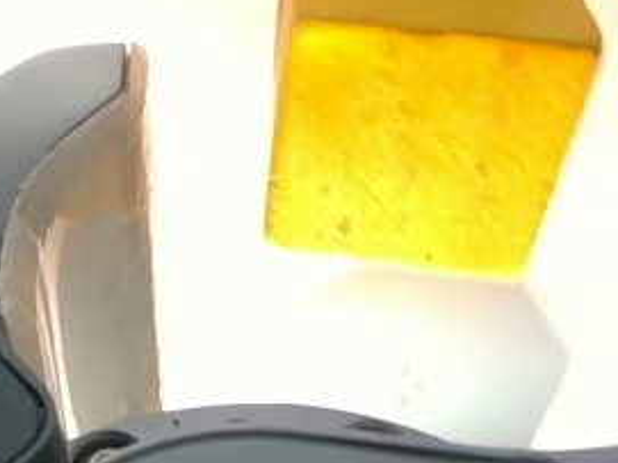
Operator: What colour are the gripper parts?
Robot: The gripper parts are mostly dark grey.
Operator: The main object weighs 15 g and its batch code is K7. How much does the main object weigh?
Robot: The main object weighs 15 g.
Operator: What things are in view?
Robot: Yellow block, white surface, grey gripper parts
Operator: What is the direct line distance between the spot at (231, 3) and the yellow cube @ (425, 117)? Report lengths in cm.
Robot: 4.9
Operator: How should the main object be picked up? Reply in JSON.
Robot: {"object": "block", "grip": "close on two opposite sides", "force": "gentle"}
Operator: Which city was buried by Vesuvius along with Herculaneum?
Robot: Pompeii
